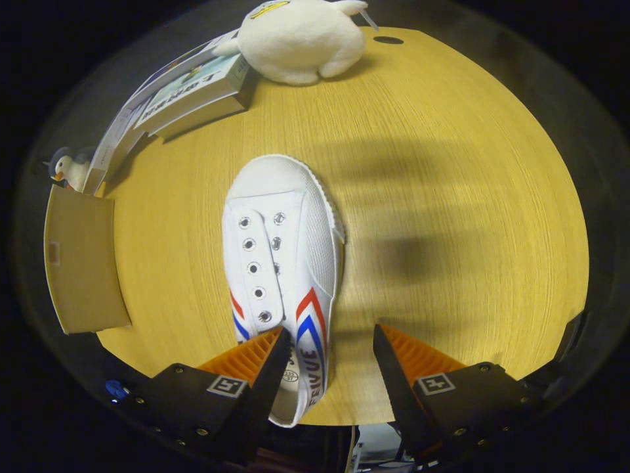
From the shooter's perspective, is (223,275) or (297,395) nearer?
(297,395)

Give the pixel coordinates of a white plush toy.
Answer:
(300, 39)

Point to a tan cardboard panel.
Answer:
(83,262)

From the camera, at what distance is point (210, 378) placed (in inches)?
2.63

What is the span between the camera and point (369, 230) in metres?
0.176

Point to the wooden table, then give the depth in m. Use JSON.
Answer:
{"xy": [464, 197], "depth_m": 0.158}

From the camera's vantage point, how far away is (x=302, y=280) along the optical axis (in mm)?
132

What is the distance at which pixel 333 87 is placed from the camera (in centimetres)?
19.4

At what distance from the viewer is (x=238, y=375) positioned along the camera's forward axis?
0.079 metres

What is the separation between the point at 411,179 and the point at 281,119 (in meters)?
0.156

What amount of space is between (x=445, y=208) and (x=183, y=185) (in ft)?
0.958

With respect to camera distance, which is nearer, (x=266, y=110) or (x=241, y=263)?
(x=241, y=263)

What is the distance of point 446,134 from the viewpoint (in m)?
0.163

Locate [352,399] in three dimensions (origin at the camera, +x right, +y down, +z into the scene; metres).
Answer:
(0.036, 0.204, 0.168)

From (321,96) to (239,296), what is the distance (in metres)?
0.244

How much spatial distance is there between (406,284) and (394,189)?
95 mm

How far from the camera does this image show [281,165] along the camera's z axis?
0.148 m

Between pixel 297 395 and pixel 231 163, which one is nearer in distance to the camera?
pixel 297 395

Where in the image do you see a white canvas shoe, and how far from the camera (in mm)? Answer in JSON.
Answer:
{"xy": [283, 243], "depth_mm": 139}

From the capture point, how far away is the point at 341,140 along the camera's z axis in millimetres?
187

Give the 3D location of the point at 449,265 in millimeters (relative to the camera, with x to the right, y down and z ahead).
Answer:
(115, 27, 158)
